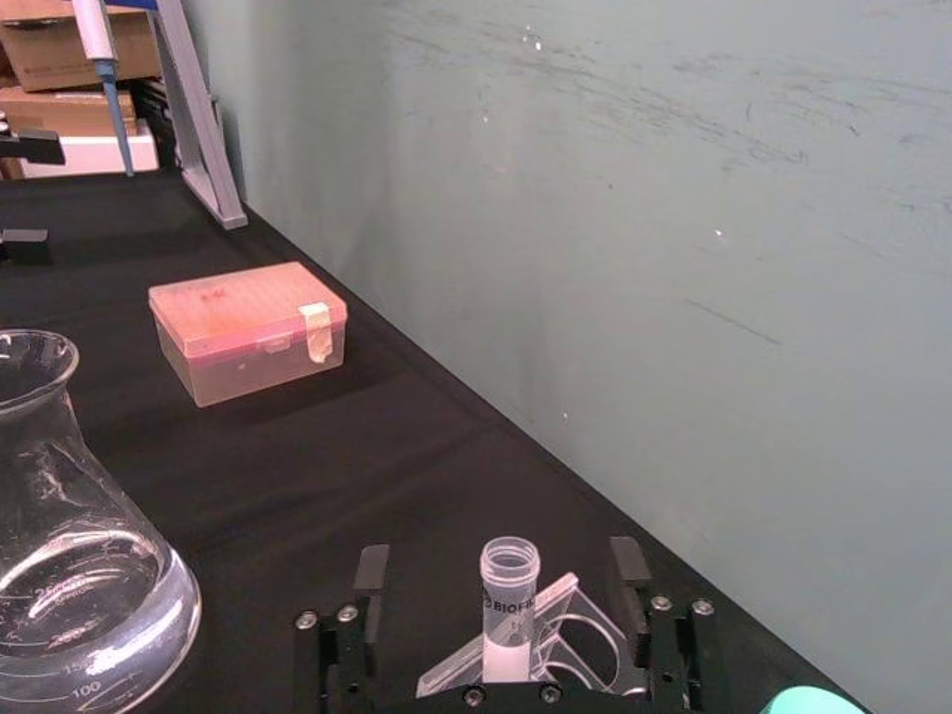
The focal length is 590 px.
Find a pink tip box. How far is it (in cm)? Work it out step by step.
Location: (249, 330)
Edges: (163, 350), (343, 301)
Size in pixels = √((343 − 163)² + (350 − 301)²) = 187 px
Physical size ≈ 12.8 cm
Distance from the camera = focal length × physical size / size in pixels = 590 × 12.8 / 187 = 40.4 cm
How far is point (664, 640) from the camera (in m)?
0.13
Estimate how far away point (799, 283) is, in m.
0.58
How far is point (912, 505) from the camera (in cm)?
55.4
